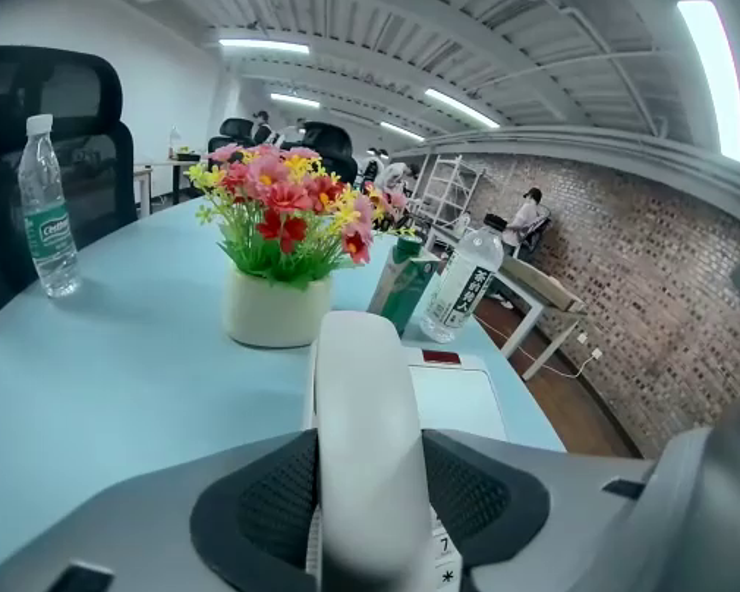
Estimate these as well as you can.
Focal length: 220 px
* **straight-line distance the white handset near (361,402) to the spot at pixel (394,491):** 0.048 metres
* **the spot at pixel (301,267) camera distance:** 0.187 metres
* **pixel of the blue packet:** no blue packet in this image
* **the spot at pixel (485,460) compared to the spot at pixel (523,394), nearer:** the spot at pixel (485,460)
